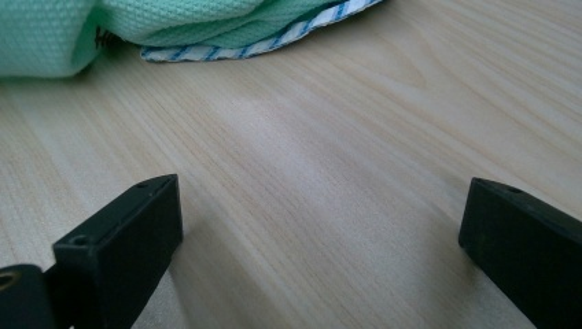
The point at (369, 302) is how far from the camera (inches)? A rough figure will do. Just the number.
4
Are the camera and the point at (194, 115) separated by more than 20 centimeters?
No
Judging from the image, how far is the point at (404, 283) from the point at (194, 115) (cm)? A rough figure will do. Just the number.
10
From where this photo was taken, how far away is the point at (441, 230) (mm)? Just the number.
100
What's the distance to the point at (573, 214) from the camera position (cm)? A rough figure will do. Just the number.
10
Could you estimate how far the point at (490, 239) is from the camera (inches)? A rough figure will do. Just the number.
3
